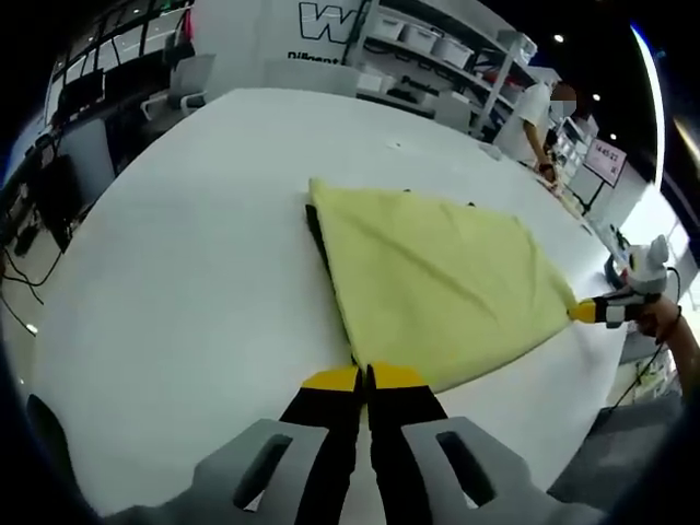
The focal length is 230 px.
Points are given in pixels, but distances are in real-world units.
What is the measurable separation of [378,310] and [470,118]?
9.292 feet

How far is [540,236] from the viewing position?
37.0 cm

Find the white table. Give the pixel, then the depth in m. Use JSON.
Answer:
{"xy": [197, 252], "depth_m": 0.151}

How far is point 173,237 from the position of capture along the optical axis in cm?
15.2

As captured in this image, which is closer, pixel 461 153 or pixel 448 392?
pixel 448 392

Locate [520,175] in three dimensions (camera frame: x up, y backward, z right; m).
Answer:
(0.386, -0.786, 0.731)

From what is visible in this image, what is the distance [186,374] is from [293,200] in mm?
180

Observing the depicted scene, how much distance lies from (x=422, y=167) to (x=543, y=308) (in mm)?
300

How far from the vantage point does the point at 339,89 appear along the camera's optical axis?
845mm

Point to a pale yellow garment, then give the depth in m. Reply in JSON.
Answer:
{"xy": [432, 279], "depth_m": 0.180}

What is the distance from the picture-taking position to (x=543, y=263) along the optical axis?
26.4 cm

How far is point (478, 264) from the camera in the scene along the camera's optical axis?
0.695 ft

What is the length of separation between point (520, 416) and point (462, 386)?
0.072 meters

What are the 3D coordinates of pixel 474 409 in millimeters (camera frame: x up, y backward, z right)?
(-104, -124, 84)

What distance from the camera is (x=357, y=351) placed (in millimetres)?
128

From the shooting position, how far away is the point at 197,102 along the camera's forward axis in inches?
45.85

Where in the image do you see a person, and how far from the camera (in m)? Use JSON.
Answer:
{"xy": [531, 120], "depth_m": 0.895}

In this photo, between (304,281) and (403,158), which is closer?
(304,281)

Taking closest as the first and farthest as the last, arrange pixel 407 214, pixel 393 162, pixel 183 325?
1. pixel 183 325
2. pixel 407 214
3. pixel 393 162

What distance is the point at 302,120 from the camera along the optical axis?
411mm

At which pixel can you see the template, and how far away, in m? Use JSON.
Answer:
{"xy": [316, 234], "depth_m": 0.192}
